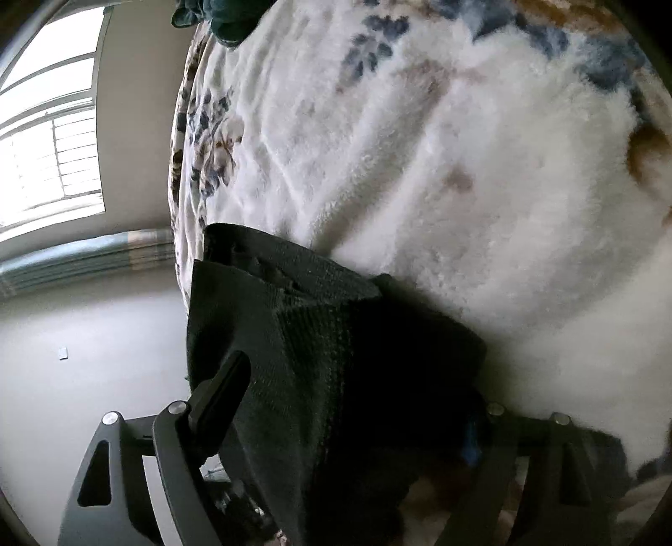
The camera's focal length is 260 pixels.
The spot at [251, 125] sits deeper in the scene than the spot at [373, 169], by seven centimetres.
The spot at [293, 195] sits deeper in the scene than the spot at [326, 327], by six centimetres.
The spot at [304, 80] sits deeper in the scene than the spot at [449, 307], by three centimetres.
Measured in 3D, the distance from the spot at [341, 112] to the blanket at pixel [441, 159] is five centimetres.
In this photo, of the spot at [341, 112] and the blanket at pixel [441, 159], the one closer to the camera is the blanket at pixel [441, 159].
